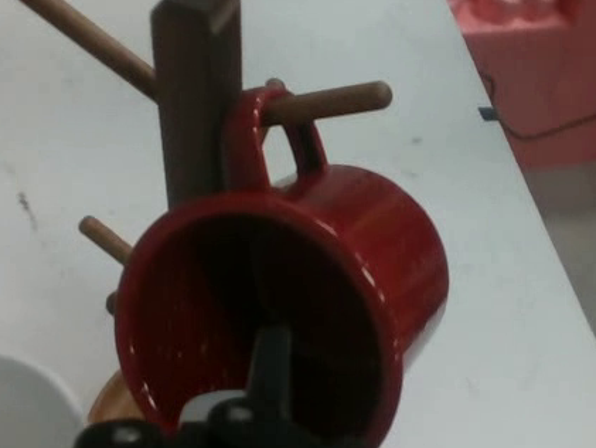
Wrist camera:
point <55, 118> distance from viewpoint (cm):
69.0
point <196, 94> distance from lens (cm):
27.9
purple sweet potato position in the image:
No purple sweet potato in view.
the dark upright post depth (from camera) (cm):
27.6
